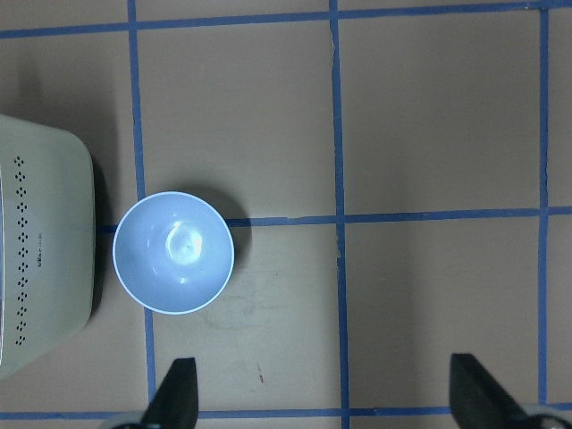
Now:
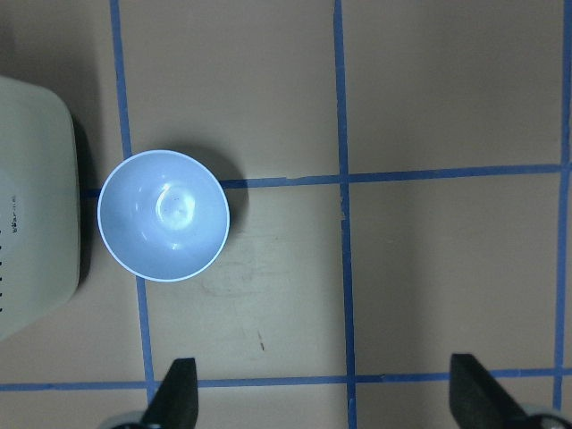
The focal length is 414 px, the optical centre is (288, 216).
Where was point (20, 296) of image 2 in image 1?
[38, 326]
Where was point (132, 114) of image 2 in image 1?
[147, 158]
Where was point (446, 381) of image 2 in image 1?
[437, 414]
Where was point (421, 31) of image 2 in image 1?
[410, 88]
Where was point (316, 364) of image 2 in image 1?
[313, 396]
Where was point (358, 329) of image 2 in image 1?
[354, 362]
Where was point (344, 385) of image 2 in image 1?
[338, 418]
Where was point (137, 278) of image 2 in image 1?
[145, 310]
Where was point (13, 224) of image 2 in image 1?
[39, 259]
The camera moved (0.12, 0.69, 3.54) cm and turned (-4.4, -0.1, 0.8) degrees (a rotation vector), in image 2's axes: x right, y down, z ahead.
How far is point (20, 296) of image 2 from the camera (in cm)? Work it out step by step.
Match in image 1: (38, 326)
Lens distortion: small
With the camera's turn undone = (38, 326) rotated by (4.4, 0.1, -0.8) degrees = (45, 296)
Shift in x = 45 - 20 = 25 px
Pixels from centre = 45 - 288 = -243 px
Depth = (focal length × move right - pixels from centre × move ahead) / shift = (414 × 0.12 - (-243) × 3.54) / 25 = (49.68 - (-860.22)) / 25 = 909.9 / 25 = 36.4 cm
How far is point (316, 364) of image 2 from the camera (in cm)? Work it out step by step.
Match in image 1: (313, 396)
Lens distortion: small
With the camera's turn undone = (313, 396) rotated by (4.4, 0.1, -0.8) degrees = (315, 359)
Shift in y = 359 - 364 = -5 px, too small to triangulate
Depth by eye ≈ 48.7 cm
